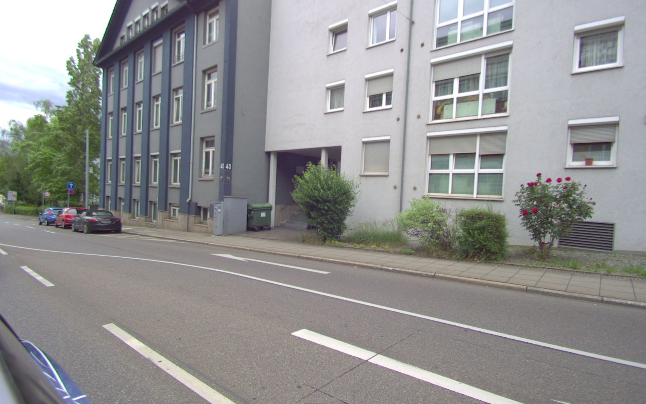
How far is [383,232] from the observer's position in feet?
39.7

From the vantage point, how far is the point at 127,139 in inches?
1020

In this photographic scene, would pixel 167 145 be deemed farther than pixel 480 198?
Yes

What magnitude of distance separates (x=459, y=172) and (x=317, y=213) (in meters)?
5.41

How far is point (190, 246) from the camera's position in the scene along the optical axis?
1344cm

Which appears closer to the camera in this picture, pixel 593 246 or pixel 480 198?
pixel 593 246

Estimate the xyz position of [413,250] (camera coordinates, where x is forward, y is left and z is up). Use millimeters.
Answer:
(10437, -2980, -1517)

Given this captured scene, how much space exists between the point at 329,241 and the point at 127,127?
69.6 ft

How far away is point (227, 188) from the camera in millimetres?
17395

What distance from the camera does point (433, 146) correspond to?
1286 centimetres

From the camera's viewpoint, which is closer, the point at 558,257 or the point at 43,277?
the point at 43,277

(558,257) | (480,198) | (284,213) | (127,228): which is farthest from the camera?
(127,228)

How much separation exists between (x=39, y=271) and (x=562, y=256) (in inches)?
513

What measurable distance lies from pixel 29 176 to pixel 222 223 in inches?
1938

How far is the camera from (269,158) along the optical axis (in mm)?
19553

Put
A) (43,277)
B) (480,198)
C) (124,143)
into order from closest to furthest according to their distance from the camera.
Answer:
(43,277)
(480,198)
(124,143)

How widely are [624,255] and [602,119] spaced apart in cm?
371

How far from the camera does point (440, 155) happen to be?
12810mm

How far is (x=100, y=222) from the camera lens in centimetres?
1900

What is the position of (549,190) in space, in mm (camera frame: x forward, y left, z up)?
(10165, -7010, 313)

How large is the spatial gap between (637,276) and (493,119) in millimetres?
6062

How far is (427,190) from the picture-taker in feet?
42.8

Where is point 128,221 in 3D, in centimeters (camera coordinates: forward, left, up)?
(2549, 1443, -148)
